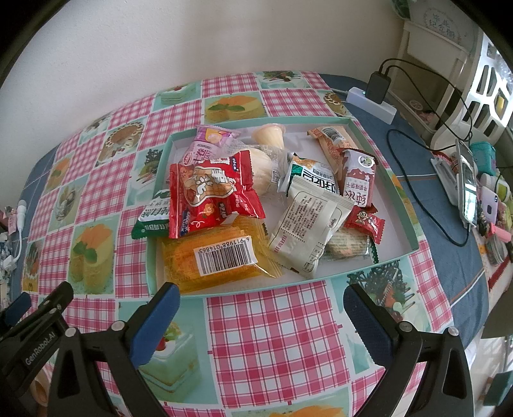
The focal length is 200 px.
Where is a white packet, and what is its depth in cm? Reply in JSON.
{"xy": [316, 212], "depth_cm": 17.2}
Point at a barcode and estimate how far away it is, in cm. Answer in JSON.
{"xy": [236, 252], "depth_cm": 16.1}
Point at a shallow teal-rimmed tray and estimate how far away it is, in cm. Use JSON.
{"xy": [401, 229], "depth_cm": 19.9}
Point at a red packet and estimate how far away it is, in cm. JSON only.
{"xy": [211, 190], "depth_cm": 15.8}
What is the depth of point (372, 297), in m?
0.177
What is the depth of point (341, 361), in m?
0.144
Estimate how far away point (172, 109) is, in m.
0.329
